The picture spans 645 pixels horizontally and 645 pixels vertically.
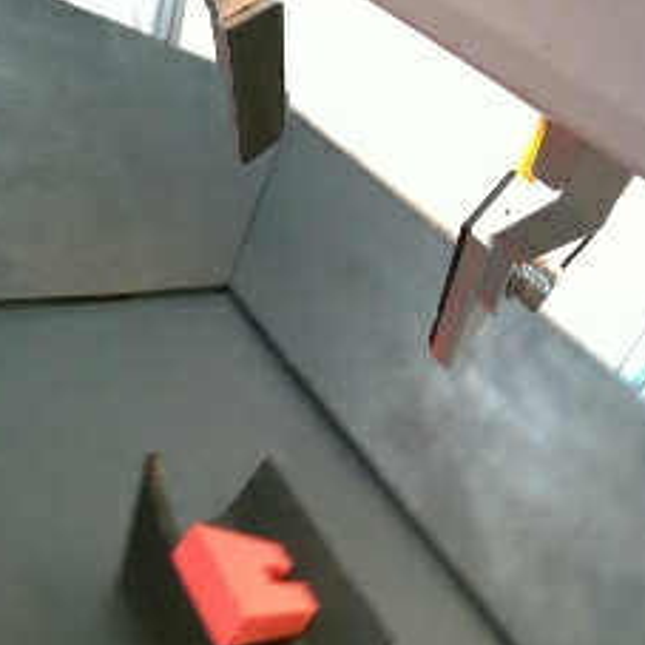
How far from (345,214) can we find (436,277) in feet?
0.403

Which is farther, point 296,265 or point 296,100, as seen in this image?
point 296,100

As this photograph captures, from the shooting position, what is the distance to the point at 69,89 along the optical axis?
1.293 feet

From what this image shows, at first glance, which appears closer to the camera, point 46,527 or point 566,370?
point 46,527

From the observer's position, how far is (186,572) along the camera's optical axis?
195 millimetres

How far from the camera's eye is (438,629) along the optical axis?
0.327 m

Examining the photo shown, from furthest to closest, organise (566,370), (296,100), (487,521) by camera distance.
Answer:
(296,100)
(566,370)
(487,521)

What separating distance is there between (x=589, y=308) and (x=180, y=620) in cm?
47.9

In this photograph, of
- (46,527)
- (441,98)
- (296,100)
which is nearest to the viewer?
(46,527)

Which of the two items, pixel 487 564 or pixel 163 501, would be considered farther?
pixel 487 564

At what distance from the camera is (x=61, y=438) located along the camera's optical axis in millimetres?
295

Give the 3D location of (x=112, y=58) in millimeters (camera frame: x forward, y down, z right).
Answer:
(427, -194, -206)

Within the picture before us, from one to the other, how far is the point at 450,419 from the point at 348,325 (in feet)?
0.409

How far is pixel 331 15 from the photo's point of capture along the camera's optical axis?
663mm

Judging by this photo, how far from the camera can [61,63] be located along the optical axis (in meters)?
0.390

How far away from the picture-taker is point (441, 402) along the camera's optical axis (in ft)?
1.373

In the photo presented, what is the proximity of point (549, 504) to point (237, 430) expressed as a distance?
264mm

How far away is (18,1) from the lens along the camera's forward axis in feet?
1.208

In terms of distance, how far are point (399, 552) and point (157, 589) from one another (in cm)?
20.6

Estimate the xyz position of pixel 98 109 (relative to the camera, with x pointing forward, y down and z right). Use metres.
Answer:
(0.413, -0.151, -0.212)

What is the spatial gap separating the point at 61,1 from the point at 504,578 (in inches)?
21.05

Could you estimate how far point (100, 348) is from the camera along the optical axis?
368 mm

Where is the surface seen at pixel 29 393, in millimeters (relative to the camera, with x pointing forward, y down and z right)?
(307, 37, -206)
